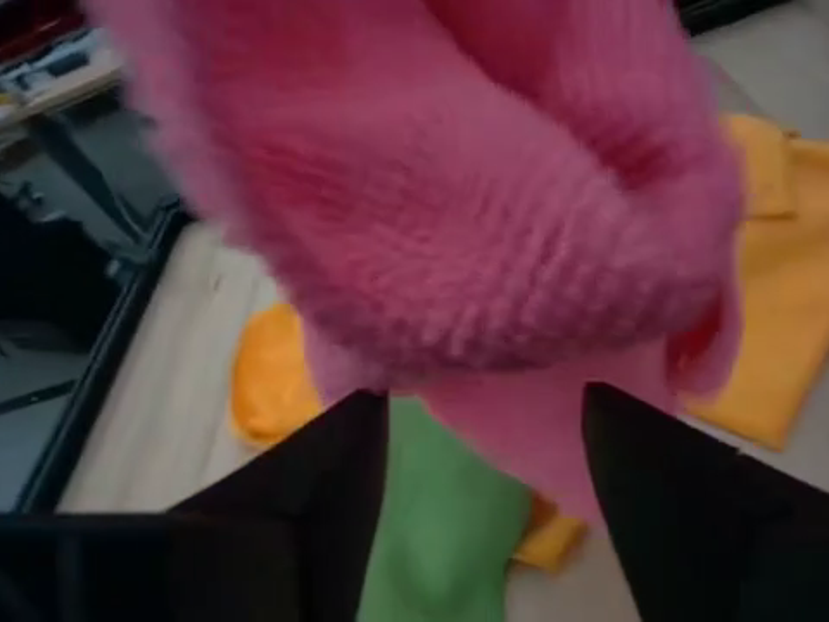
The green towel at [434, 517], left or right of the fingertips, and how much? Answer: Left by 16 mm.
by how far is the cloth at [460, 225] above or below the gripper axis in the wrist cam image Answer: Up by 37 mm.
I need to line up with the cloth at [460, 225]. How far sideways? Answer: Left by 8 mm.
In the direction the fingers point, how far is the green towel at [434, 517] ahead of the jaws? Answer: About 118 mm.
